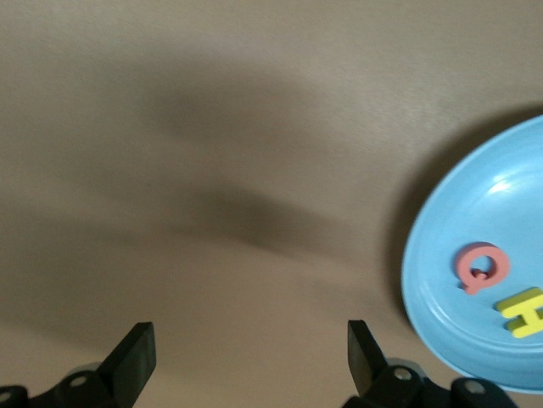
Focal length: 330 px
From this vantage point, how far off is the blue plate at x=441, y=281? -> 234 millimetres.
Along the camera's depth axis, how much farther is the spot at x=44, y=212 than the spot at x=70, y=66? -> 34 millimetres.
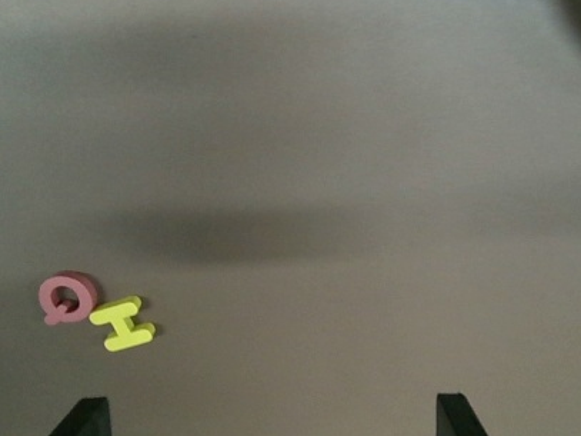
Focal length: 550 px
From this vantage point, how far off is the spot at x=523, y=172? -> 295 millimetres.
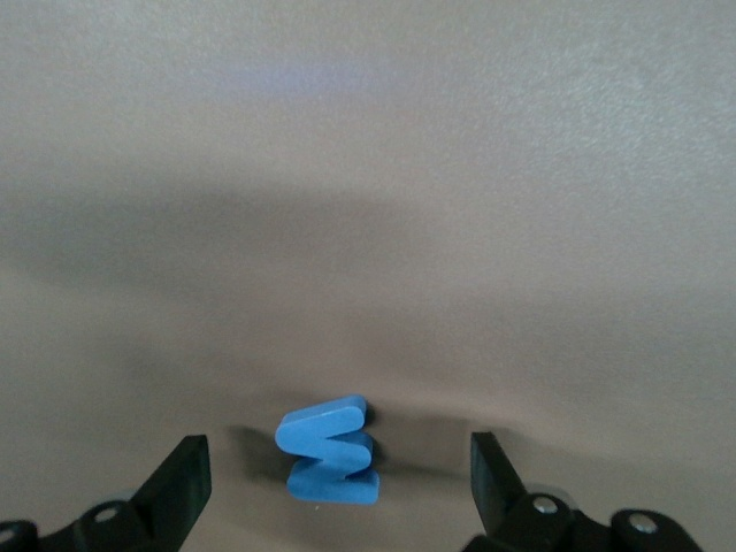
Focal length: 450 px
From this vantage point, how far off is the blue M-shaped letter at x=331, y=452? -> 150 millimetres.
